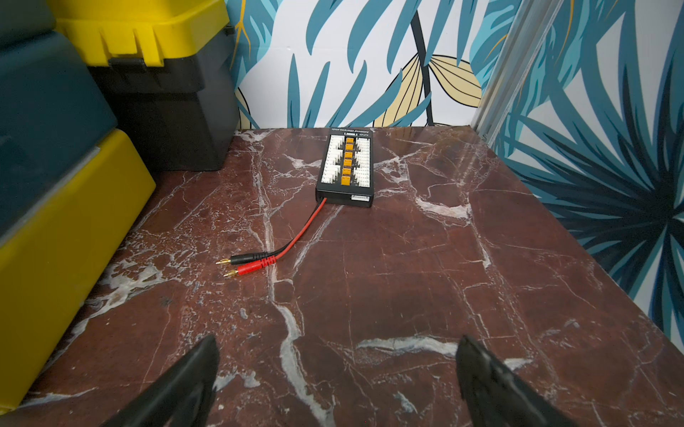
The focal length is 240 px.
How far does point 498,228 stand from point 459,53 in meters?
0.280

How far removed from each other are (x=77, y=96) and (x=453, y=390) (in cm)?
35.0

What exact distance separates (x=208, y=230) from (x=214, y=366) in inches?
7.47

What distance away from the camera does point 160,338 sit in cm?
18.4

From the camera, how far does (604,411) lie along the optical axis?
16.3 centimetres

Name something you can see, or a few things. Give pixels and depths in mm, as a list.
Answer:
- black charging board [346, 167]: 305 mm

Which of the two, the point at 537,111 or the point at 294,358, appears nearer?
the point at 294,358

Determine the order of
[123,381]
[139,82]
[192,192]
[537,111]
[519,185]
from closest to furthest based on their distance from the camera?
[123,381], [139,82], [192,192], [519,185], [537,111]

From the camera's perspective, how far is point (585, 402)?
0.166 meters

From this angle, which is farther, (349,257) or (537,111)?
(537,111)

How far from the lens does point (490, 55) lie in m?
0.391

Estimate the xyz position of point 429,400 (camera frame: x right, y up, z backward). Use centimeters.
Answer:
(6.4, -12.2, -16.4)

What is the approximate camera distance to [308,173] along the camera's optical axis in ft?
1.070

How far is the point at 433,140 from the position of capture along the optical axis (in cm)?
39.6

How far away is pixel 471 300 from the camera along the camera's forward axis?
0.699ft

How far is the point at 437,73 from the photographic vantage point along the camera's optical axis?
1.324 ft

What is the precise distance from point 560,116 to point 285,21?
15.83 inches

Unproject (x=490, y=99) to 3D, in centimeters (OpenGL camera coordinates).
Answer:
(26.9, 18.0, -41.7)
